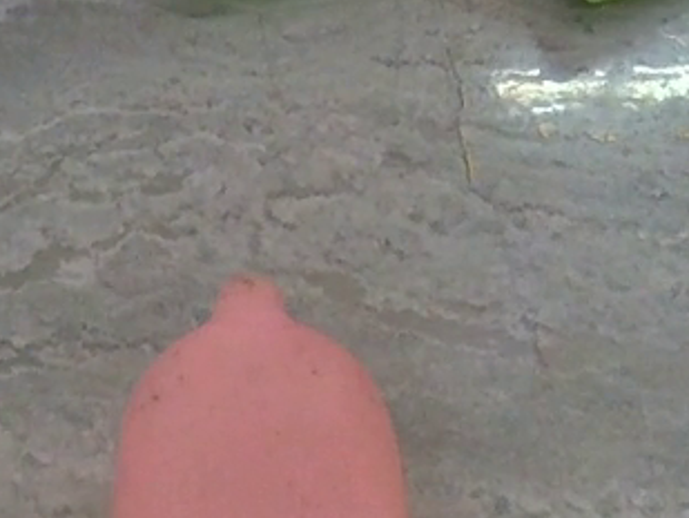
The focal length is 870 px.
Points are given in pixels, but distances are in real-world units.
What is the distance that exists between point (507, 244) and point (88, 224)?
5.5 cm

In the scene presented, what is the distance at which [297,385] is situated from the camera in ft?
0.28

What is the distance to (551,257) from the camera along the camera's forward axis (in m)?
0.12

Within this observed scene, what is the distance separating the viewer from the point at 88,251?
4.47 inches

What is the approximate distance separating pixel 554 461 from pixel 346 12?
6.8 centimetres

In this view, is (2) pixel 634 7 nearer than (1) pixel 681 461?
No

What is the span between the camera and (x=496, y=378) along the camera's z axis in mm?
109

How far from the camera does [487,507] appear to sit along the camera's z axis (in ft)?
0.34

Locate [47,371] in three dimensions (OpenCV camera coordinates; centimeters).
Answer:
(-3.8, 1.4, 10.8)

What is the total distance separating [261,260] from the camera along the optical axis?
0.11m

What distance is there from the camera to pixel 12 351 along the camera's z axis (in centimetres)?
10.8

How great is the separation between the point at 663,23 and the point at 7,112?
9.3 centimetres

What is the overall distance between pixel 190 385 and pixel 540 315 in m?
0.05

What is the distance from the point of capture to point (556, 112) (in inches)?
4.80

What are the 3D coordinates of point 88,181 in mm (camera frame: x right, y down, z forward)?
(-35, -10, 117)

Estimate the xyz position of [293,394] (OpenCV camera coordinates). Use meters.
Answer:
(-0.005, 0.013, 0.085)

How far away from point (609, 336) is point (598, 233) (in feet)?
0.04

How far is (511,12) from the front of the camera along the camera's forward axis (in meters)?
0.13

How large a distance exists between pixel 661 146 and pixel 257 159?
0.05 meters

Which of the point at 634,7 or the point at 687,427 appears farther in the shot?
the point at 634,7
